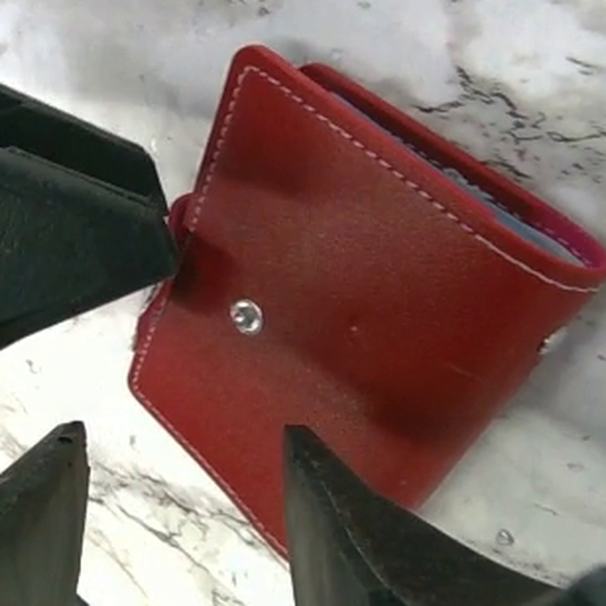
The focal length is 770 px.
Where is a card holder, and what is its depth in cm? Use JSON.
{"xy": [370, 290], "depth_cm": 14.5}
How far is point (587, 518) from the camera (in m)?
0.15
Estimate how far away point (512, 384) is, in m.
0.14
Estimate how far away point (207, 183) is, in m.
0.17
